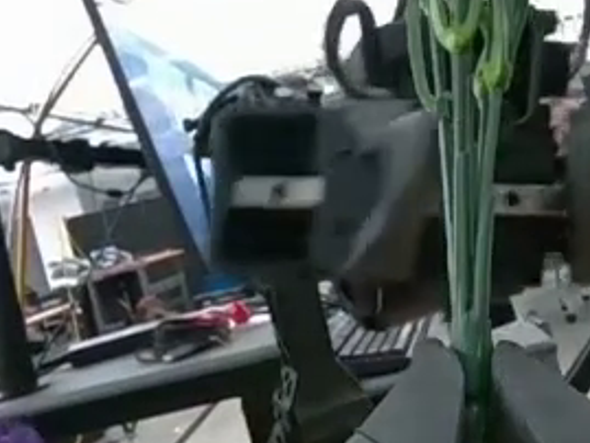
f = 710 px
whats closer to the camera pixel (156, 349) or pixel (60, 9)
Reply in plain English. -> That would be pixel (156, 349).
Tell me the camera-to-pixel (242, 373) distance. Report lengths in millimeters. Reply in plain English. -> Roughly 946 mm from the viewpoint.
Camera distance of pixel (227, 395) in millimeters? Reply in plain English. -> Its depth is about 960 mm.
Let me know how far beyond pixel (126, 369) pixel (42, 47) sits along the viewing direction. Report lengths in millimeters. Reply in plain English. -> 2999 mm more distance.
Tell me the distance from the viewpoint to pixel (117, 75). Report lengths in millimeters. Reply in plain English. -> Pixel (117, 75) sits about 950 mm away.
